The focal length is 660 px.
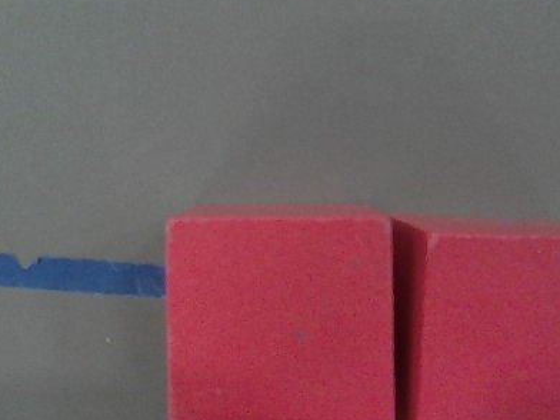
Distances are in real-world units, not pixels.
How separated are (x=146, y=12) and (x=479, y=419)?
0.137 m

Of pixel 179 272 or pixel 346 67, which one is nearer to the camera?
pixel 179 272

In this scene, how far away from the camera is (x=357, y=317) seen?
0.482ft

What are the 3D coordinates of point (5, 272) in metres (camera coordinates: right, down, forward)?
(-0.081, 0.018, 0.192)

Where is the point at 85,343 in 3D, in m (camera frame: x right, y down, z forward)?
(-0.058, 0.040, 0.194)

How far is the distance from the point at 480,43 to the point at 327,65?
4.4 centimetres

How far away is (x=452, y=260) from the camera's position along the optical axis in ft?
0.481

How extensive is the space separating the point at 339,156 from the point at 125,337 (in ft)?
0.271

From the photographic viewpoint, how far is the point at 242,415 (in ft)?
0.483

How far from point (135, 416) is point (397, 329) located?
0.085m

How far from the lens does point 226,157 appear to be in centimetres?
19.2

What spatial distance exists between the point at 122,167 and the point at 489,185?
10.7 centimetres

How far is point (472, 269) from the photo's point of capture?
14.7 centimetres

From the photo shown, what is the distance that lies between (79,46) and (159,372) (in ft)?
0.323

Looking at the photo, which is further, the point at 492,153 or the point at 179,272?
the point at 492,153

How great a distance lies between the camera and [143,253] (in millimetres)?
193

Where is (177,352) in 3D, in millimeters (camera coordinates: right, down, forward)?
(-23, 31, 146)

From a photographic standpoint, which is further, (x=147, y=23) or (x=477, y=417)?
(x=147, y=23)

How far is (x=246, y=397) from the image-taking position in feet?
0.482

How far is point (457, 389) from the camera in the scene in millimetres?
148

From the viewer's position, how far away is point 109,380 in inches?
7.69
